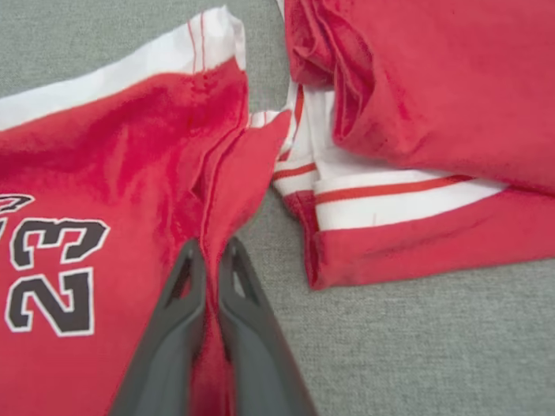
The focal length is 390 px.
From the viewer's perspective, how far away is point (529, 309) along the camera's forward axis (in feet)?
0.521

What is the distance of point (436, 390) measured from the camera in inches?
5.54

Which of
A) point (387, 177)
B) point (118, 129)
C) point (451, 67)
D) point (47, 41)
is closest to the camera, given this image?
point (118, 129)

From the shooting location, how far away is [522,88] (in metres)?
0.174

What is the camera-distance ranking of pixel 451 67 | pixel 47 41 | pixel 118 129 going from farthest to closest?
pixel 47 41, pixel 451 67, pixel 118 129

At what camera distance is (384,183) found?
0.476 feet

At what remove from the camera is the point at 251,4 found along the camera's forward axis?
0.768 feet

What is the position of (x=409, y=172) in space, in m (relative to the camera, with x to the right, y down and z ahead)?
(0.046, -0.013, 0.153)

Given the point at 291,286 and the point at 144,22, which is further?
the point at 144,22

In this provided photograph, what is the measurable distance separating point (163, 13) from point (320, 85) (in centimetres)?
11.0

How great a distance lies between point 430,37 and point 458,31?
0.016m

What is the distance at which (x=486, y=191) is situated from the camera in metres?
0.165

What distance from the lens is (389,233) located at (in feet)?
0.468

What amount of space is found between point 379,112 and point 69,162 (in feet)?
0.353

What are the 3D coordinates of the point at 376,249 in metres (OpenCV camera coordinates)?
(0.032, 0.014, 0.140)

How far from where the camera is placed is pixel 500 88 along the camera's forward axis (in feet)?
0.563

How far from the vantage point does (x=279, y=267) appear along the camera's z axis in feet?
0.499

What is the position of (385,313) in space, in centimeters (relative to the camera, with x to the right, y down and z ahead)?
(3.8, 3.8, 15.0)

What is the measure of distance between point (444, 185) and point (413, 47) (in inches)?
2.22

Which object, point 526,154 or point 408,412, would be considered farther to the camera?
point 526,154

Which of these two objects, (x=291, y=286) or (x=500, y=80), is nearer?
(x=291, y=286)

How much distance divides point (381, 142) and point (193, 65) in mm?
68

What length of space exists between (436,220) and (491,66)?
0.073 meters
